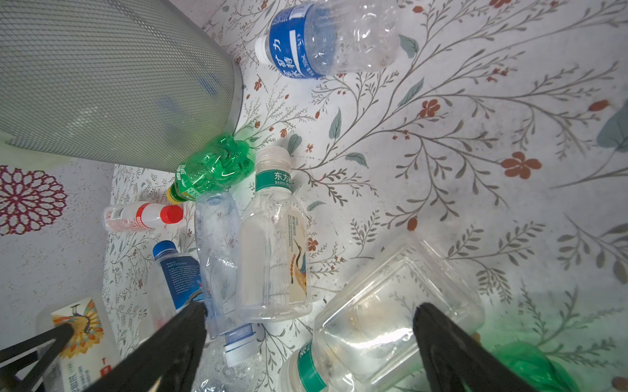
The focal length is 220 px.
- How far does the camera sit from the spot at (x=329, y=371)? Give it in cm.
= 15.5
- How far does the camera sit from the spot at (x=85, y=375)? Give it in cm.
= 25.5
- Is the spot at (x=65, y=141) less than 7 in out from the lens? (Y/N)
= N.
